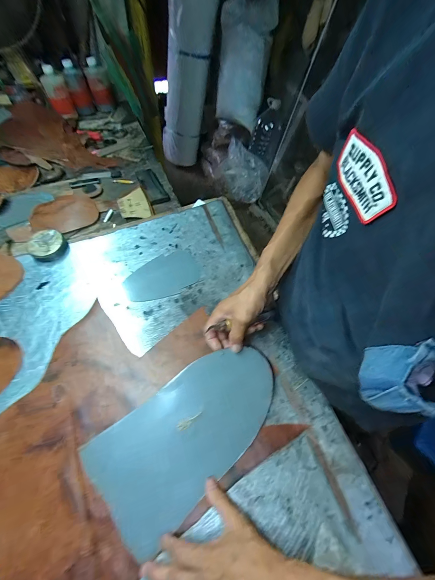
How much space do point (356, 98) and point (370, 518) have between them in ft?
1.648

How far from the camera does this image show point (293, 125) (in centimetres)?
151.2

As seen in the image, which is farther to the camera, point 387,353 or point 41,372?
point 41,372

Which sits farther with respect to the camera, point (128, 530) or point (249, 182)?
point (249, 182)

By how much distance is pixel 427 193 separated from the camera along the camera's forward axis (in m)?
0.178

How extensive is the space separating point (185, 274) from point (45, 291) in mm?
294

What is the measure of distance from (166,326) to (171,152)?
2.293 meters

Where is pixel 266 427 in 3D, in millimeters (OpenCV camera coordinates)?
(78, 220, 390)

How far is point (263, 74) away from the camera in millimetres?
1534

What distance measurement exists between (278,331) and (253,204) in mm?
1502

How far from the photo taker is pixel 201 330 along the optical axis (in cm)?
46.4

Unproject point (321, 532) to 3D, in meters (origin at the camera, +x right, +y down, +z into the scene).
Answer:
(0.140, 0.326, 0.330)

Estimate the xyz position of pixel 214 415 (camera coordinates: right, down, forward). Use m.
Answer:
(-0.005, 0.201, 0.389)

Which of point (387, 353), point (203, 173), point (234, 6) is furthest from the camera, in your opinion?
point (203, 173)

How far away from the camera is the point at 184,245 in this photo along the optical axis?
566 millimetres

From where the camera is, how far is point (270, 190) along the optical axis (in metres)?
1.785

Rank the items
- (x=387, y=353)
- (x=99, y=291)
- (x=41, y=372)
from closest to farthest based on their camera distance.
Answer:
(x=387, y=353)
(x=41, y=372)
(x=99, y=291)

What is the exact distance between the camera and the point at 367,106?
20.5 centimetres

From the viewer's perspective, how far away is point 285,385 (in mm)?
422

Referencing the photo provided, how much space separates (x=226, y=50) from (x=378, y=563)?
2044 mm

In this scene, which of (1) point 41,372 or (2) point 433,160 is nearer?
(2) point 433,160

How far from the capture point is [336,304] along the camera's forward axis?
292 millimetres

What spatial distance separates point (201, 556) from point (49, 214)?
72.5 cm
